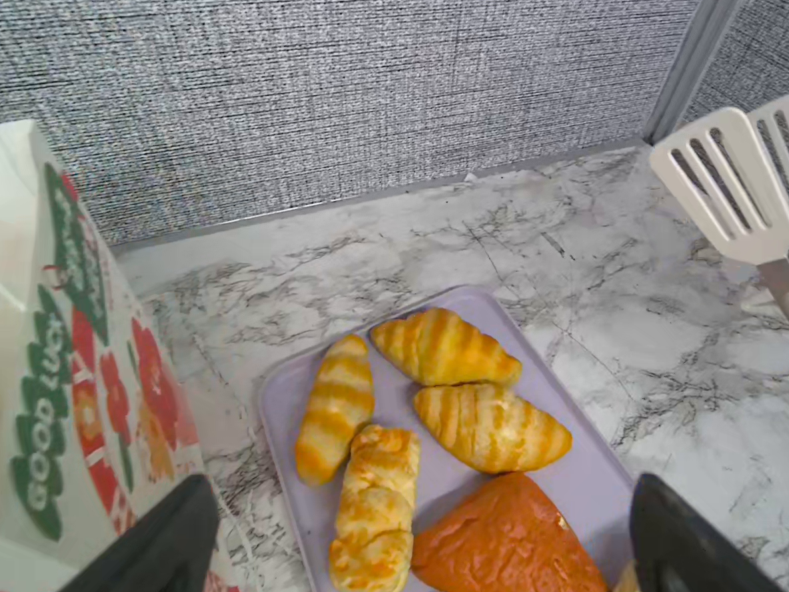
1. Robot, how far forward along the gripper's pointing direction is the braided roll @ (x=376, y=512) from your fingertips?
14.8 centimeters.
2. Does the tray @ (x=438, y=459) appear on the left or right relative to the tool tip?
Right.
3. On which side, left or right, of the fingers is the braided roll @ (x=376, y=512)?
Left.
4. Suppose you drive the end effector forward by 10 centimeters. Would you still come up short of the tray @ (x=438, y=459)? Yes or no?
Yes.
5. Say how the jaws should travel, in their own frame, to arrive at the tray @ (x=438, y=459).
Right by 2.1 centimeters, down by 25.1 centimeters and forward by 21.4 centimeters.
